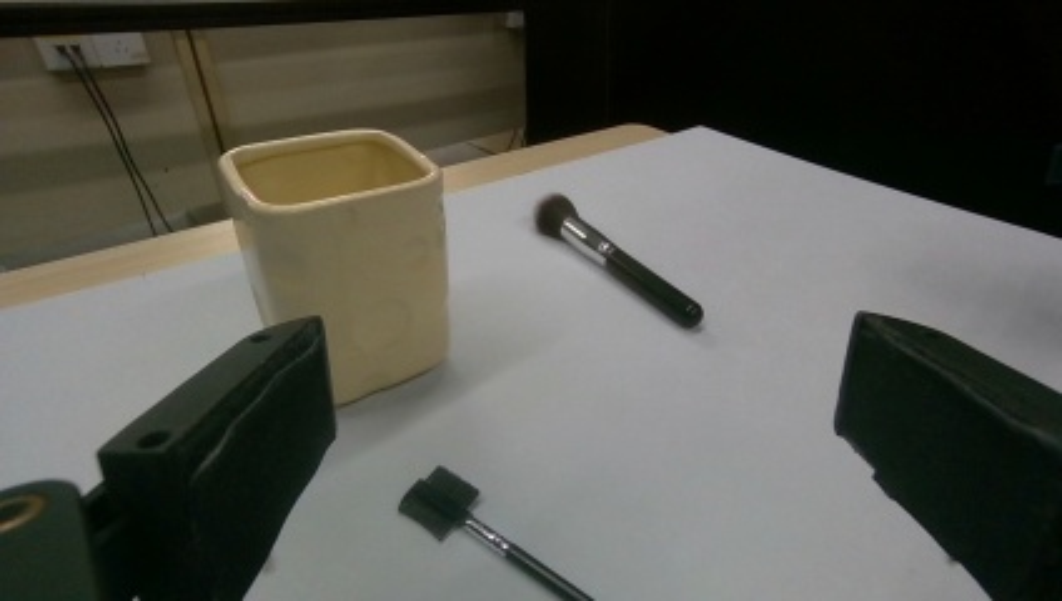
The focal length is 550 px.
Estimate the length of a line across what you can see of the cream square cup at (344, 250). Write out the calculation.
Physical span ≈ 12.9 cm
Edge pixels: (323, 133), (371, 391)
Span in pixels = sqrt((371 - 323)^2 + (391 - 133)^2) = 262 px
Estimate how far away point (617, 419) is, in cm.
26.8
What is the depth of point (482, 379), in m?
0.286
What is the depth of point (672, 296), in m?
0.336
